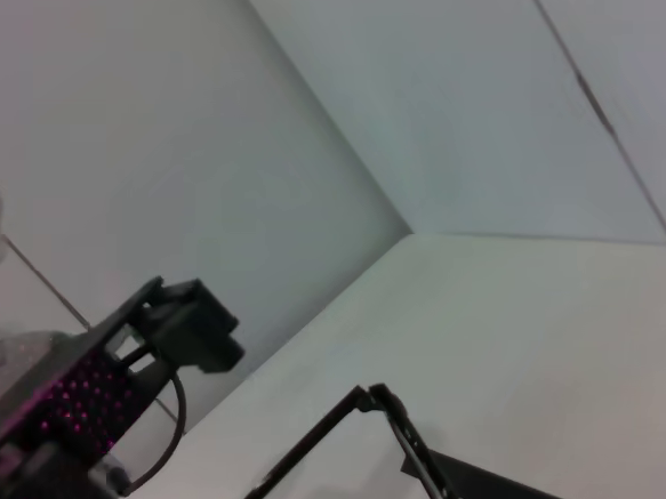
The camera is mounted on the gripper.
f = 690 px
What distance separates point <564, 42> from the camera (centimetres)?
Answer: 46.7 centimetres, roughly.
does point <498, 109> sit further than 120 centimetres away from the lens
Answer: No
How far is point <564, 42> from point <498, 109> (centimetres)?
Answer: About 9.0 centimetres, straight-line.
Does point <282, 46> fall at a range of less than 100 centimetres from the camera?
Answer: Yes
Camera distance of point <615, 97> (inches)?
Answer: Point <615, 97> sits about 18.5 inches away.
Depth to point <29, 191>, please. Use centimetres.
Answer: Maybe 64.5 centimetres.
